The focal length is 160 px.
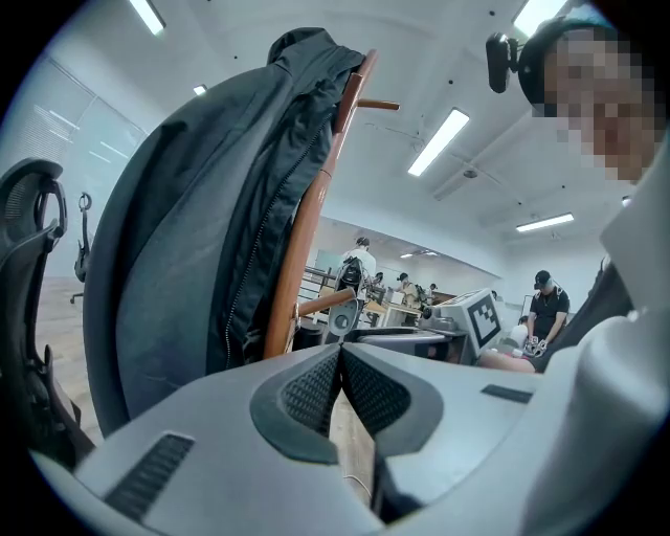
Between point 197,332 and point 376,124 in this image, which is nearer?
point 197,332

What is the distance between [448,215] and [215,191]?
4348 mm

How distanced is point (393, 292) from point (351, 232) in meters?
1.798

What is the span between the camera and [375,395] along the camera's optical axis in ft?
0.214

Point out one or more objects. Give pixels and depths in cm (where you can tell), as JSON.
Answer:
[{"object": "coat", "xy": [179, 261]}, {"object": "pole", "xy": [298, 261], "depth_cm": 20.1}]

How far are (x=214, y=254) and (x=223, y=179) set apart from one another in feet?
0.169

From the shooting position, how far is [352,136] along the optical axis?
2.489m

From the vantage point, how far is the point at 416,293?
3.541 m

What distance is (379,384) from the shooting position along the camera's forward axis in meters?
0.063

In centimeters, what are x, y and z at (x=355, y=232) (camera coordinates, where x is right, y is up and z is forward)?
(48.0, 84.3, 398.1)

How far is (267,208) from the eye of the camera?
16.4 cm

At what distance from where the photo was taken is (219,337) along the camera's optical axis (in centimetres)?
15.5

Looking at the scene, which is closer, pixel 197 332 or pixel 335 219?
pixel 197 332

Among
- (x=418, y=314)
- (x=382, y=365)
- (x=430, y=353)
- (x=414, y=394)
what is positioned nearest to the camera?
(x=414, y=394)

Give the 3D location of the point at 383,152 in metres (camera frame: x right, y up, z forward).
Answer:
(0.924, 2.237, 2.658)

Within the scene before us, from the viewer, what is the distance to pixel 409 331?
20.6 cm

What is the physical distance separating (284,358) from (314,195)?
7.49 inches

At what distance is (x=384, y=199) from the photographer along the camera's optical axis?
3.233 m
